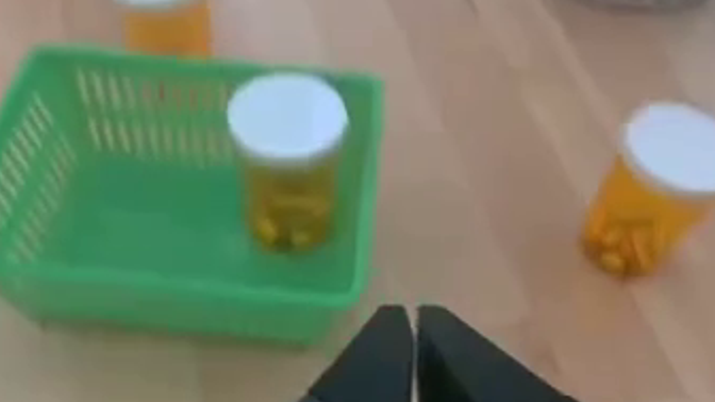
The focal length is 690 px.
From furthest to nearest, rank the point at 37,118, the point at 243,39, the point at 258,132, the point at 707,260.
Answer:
the point at 243,39 > the point at 707,260 > the point at 37,118 > the point at 258,132

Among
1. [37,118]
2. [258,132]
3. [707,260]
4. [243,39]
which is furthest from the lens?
[243,39]

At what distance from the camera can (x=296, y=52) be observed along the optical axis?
38.5 cm

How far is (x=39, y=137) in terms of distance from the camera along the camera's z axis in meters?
0.288

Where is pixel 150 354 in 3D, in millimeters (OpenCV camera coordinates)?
(-82, 60, 268)

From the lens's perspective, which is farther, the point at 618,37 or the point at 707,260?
the point at 618,37

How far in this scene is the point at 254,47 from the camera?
38.5cm

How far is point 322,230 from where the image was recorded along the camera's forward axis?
294mm

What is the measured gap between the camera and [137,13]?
1.014 ft

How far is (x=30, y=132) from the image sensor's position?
281mm

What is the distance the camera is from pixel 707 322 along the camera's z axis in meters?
0.295

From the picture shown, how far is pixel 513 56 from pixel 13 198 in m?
0.269

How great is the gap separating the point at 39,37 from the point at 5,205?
0.504 feet

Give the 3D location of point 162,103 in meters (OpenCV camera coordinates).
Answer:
(-0.086, -0.043, 0.306)

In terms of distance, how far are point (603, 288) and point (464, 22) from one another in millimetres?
184

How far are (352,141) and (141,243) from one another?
102 mm

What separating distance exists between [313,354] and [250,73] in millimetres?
119

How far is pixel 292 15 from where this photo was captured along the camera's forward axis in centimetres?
40.4

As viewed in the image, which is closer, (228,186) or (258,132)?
(258,132)

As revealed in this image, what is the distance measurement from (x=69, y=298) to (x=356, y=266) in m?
0.106

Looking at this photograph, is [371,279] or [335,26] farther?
[335,26]

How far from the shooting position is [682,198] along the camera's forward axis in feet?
0.848

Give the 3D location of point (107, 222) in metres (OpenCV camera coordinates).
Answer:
(-0.112, 0.010, 0.305)
